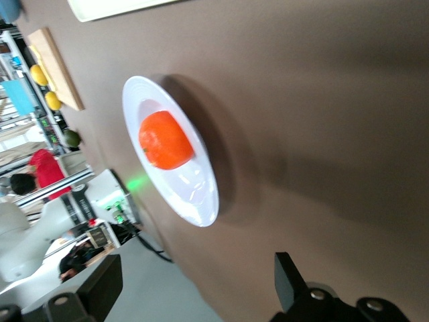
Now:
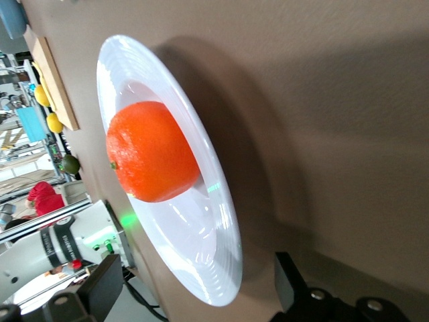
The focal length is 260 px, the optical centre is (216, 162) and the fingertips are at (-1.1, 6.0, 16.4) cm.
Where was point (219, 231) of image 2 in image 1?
[206, 184]
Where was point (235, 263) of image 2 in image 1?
[215, 198]
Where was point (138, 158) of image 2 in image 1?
[160, 146]
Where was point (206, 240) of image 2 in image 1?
[199, 190]
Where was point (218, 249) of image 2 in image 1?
[206, 194]
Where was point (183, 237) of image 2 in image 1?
[184, 190]
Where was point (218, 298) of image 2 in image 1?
[207, 220]
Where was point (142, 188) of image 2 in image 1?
[162, 162]
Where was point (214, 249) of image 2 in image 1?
[204, 194]
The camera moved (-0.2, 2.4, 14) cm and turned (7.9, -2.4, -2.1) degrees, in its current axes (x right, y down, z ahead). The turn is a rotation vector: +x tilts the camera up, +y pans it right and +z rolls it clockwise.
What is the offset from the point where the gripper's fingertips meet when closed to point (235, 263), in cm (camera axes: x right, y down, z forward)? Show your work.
Match in image 1: (215, 198)
Lens distortion: small
With the camera's turn undone = (215, 198) rotated by (-7.9, 2.4, 2.1) degrees = (224, 236)
Parallax in y = 236 - 263 = -27 px
Pixels from centre = 236 - 162 = 74 px
Depth = (focal length · move down - pixels from centre · move ahead) / parallax = (260 · 2.4 - 74 · 14) / (-27) = (624 - 1036) / (-27) = -412 / (-27) = 15.3 cm
Right of the camera = (x - centre x) · depth / focal length = (235 - 216) · 15.3 / 260 = 1.1 cm
Down from the camera = (y - centre y) · depth / focal length = (263 - 162) · 15.3 / 260 = 5.9 cm
Offset = (right, down, depth) - fingertips = (1.1, 5.9, 15.3) - (-1.1, 6.0, 16.4) = (2.2, -0.1, -1.1) cm
Is that point where the fingertips would close? maybe
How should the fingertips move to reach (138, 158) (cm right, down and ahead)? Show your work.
Match in image 1: (160, 146)
Lens distortion: small
With the camera's turn undone = (160, 146) rotated by (-7.9, 2.4, 2.1) degrees = (171, 180)
Parallax in x = 171 - 138 = 33 px
Pixels from centre = 171 - 216 = -45 px
Depth = (focal length · move right - pixels from centre · move ahead) / parallax = (260 · (-0.2) - (-45) · 14) / 33 = (-52 - (-630)) / 33 = 578 / 33 = 17.5 cm
Right of the camera = (x - centre x) · depth / focal length = (138 - 216) · 17.5 / 260 = -5.2 cm
Down from the camera = (y - centre y) · depth / focal length = (158 - 162) · 17.5 / 260 = -0.3 cm
Offset = (right, down, depth) - fingertips = (-5.2, -0.3, 17.5) - (-1.1, 6.0, 16.4) = (-4.1, -6.3, 1.1) cm
Is that point where the fingertips would close? no
